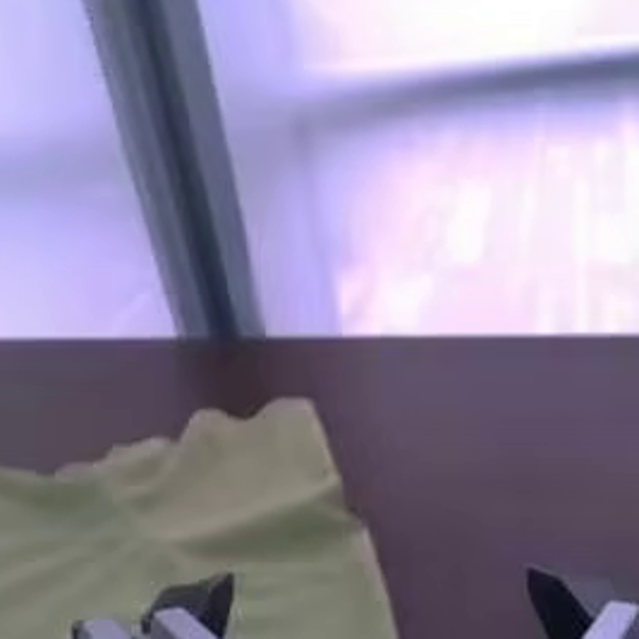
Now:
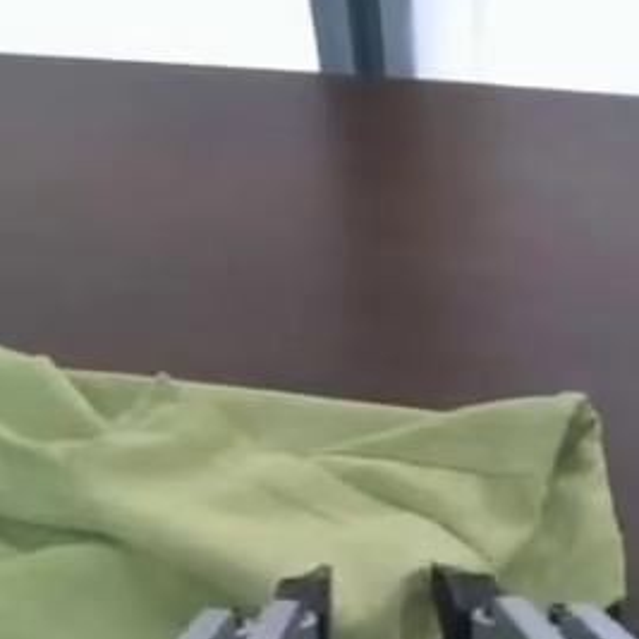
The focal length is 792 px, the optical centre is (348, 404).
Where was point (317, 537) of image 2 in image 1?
out of view
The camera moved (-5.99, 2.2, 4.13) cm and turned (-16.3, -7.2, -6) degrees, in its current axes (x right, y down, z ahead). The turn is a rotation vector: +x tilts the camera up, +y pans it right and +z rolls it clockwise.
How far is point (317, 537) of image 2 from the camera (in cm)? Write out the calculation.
In image 1: out of view, so can't triangulate
Depth by eye ≈ 28.2 cm
